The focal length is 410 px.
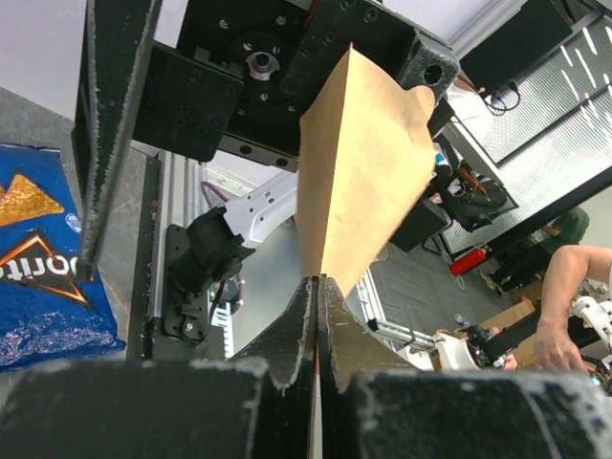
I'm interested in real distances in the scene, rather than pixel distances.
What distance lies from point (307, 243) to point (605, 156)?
4477 millimetres

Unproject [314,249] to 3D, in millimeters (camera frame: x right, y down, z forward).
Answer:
(3, 7, 149)

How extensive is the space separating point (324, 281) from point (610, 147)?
451.9 cm

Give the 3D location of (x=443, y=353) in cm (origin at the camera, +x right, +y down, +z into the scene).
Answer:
(35.1, 31.7, 103.8)

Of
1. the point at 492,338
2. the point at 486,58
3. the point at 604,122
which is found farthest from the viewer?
the point at 604,122

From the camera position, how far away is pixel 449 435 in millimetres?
29

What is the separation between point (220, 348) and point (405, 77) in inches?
21.32

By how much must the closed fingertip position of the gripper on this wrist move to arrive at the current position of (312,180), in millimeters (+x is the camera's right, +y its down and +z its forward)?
(-2, -39, 16)

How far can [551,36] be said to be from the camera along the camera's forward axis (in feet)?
2.915

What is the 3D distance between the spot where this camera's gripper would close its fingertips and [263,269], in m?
0.660

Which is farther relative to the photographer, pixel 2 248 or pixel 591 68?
pixel 591 68

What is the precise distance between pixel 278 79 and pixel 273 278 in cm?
65.1

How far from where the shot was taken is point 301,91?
18.0 centimetres

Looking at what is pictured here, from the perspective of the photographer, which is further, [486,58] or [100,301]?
[486,58]

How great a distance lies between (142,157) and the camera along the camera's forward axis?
75.6cm

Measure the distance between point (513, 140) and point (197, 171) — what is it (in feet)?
13.444

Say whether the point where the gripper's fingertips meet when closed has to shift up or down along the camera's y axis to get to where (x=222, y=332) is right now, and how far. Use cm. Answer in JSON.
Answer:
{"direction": "down", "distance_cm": 13.9}

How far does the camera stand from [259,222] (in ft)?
1.782

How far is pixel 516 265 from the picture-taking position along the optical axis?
434.2 centimetres

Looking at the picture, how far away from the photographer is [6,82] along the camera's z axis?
62.8cm

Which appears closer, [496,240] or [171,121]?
[171,121]

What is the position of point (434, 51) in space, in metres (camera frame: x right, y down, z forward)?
(0.050, -0.069, 0.157)

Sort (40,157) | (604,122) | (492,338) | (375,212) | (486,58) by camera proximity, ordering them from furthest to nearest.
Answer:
(604,122), (492,338), (486,58), (40,157), (375,212)

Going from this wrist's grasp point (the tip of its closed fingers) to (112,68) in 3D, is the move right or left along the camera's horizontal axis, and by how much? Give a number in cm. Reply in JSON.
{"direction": "left", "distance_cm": 6.7}

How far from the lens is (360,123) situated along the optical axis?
157 mm

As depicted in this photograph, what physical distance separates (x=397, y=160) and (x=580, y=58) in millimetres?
4773

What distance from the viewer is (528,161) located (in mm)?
3993
